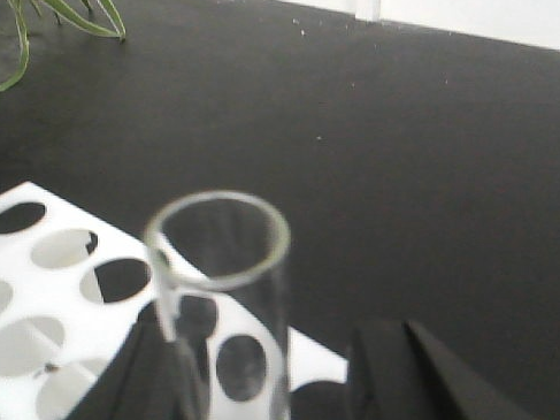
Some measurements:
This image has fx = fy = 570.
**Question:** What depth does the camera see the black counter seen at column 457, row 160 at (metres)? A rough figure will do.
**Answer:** 0.42 m, roughly.

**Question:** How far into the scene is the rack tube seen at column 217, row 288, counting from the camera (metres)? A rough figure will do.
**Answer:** I'd say 0.08 m.

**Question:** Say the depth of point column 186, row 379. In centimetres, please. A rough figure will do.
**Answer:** I'd say 9 cm.

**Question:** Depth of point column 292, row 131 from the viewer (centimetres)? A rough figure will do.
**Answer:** Looks like 47 cm.

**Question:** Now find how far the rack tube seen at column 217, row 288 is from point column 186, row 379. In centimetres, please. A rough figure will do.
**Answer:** About 2 cm.

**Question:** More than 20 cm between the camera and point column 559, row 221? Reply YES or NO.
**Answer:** YES.

